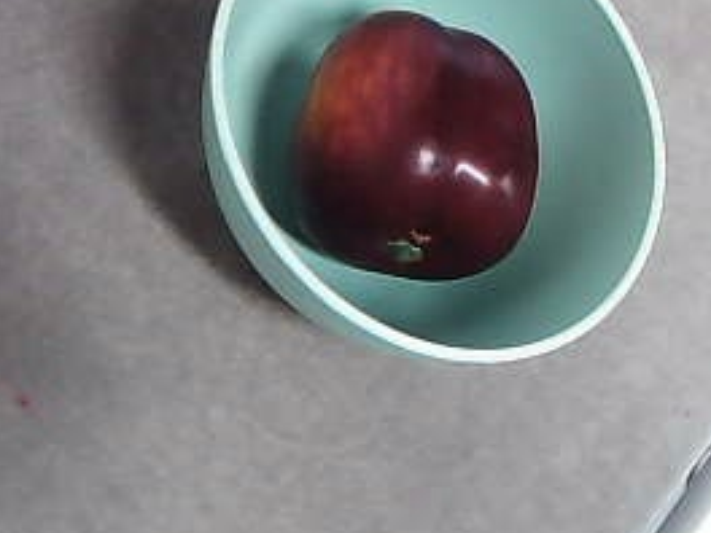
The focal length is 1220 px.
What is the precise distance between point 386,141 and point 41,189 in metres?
0.086

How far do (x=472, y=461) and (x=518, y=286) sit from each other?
5.1 cm

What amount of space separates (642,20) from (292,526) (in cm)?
20.5

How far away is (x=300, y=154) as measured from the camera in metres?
0.303

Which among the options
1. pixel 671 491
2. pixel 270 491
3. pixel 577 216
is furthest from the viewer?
pixel 671 491

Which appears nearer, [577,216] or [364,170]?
[364,170]

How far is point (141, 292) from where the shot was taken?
31.0 cm

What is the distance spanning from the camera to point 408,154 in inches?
11.25

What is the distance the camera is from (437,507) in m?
0.326

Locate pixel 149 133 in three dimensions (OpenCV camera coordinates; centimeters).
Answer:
(-5.2, -3.4, 32.2)

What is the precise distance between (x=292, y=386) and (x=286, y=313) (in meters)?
0.019

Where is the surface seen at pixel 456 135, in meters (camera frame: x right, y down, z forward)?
(0.024, -0.031, 0.290)

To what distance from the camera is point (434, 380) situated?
33.6 cm

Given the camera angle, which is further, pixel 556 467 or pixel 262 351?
pixel 556 467

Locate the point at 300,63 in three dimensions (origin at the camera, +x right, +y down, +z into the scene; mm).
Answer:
(-14, -55, 339)

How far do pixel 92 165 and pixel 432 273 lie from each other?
0.289 feet

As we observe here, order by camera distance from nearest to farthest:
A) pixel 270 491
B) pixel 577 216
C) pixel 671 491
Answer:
1. pixel 270 491
2. pixel 577 216
3. pixel 671 491

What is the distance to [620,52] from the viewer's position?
32.7cm

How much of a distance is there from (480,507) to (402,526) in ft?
0.080

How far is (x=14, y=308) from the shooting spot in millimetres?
297

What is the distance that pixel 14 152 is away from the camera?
30.7 centimetres

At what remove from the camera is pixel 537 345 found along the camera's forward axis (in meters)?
0.292

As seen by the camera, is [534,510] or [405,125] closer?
[405,125]
